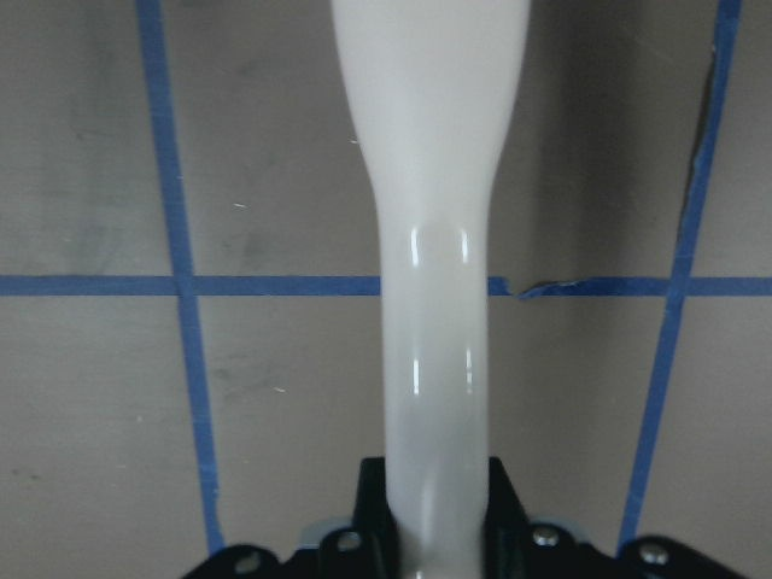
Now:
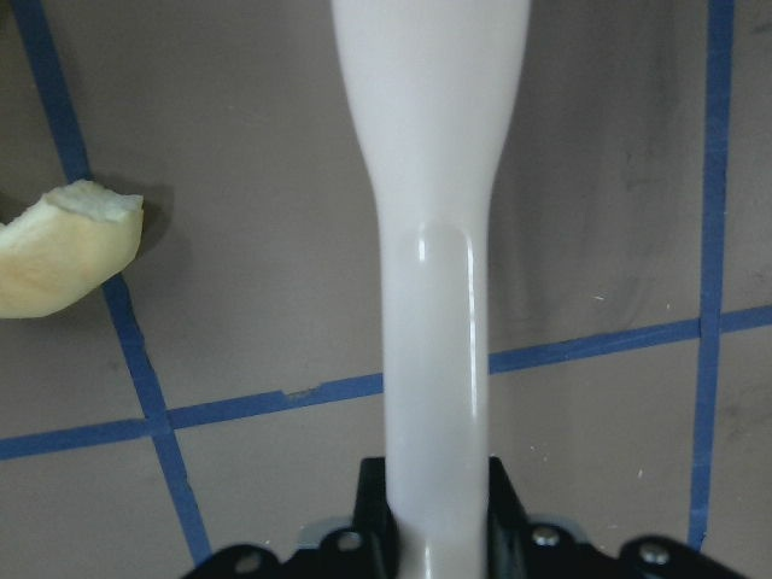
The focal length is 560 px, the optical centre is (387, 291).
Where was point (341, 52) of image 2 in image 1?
moved
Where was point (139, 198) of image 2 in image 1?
out of view
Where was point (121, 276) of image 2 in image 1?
out of view
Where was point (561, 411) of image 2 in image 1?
[49, 344]
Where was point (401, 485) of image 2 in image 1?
moved
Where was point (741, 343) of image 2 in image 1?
[219, 308]
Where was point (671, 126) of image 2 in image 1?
[113, 85]
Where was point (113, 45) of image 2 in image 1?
out of view
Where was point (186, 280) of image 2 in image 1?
out of view
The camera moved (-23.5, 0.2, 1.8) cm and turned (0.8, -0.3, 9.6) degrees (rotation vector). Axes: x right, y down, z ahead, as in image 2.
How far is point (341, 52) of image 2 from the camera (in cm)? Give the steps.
Match in image 1: it moved, so can't triangulate
Depth by eye: about 11.3 cm
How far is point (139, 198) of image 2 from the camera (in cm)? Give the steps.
Match in image 1: out of view, so can't triangulate
Depth by eye: about 20.2 cm
